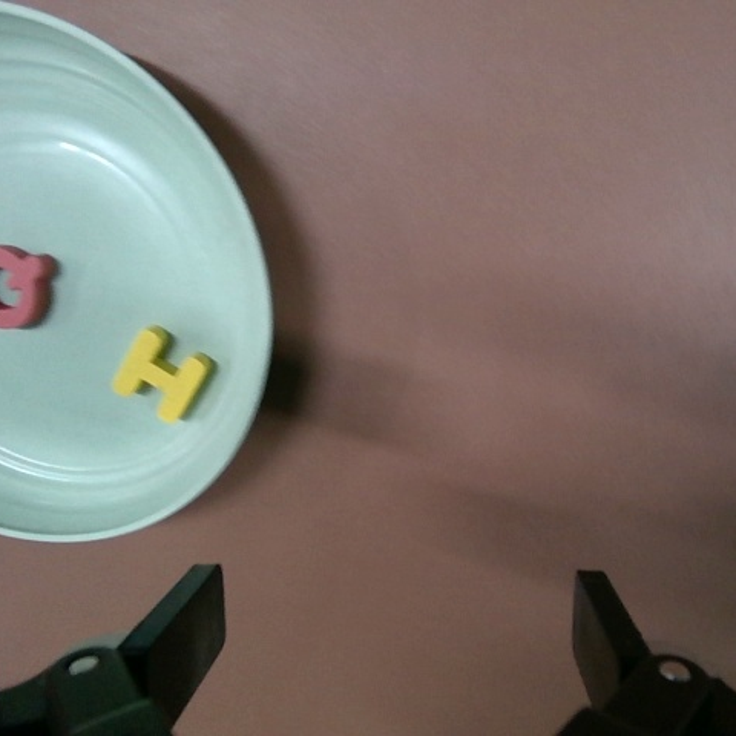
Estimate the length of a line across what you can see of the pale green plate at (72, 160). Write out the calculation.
True span ≈ 18.3 cm
Edge pixels: (106, 45), (106, 535)
Span in pixels = 535 − 45 = 490 px
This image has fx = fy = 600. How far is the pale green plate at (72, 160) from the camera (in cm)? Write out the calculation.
Distance from the camera = focal length × true span ÷ span in pixels = 600 × 18.3 ÷ 490 = 22.4 cm
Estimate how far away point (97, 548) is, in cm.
27.6
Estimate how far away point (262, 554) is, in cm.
27.3
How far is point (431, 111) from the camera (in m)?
0.219
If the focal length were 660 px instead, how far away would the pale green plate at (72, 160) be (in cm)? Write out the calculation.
Distance from the camera = focal length × true span ÷ span in pixels = 660 × 18.3 ÷ 490 = 24.6 cm
